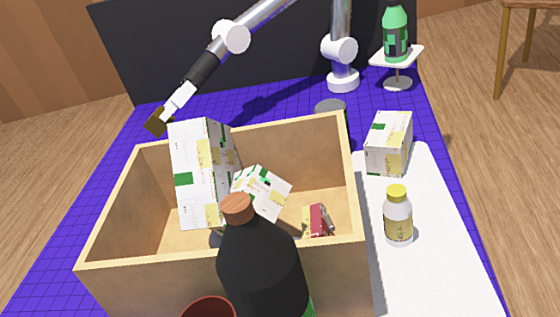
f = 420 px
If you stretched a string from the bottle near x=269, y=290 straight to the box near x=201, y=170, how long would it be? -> Close to 10.4 inches.
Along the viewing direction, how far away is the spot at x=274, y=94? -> I'd estimate 47.0 inches.
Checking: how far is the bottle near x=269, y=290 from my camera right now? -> I'd say 15.8 inches.
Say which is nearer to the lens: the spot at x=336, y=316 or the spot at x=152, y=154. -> I'd say the spot at x=336, y=316.
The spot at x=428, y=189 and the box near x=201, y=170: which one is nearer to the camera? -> The box near x=201, y=170 sits closer.
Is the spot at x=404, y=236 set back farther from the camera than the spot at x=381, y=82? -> no
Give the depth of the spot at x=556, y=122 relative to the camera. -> Depth: 70.6 inches.
